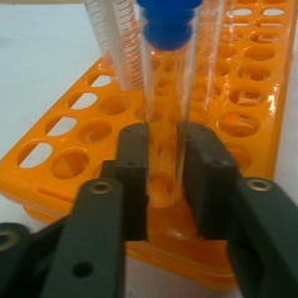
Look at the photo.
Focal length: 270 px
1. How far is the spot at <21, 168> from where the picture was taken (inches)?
5.0 inches
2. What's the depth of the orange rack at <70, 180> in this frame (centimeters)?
11.8 centimeters
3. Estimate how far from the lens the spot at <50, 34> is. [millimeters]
370 millimeters
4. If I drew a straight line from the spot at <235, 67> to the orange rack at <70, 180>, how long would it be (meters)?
0.113 meters
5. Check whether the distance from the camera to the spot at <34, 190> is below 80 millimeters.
No
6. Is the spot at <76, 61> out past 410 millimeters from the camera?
No
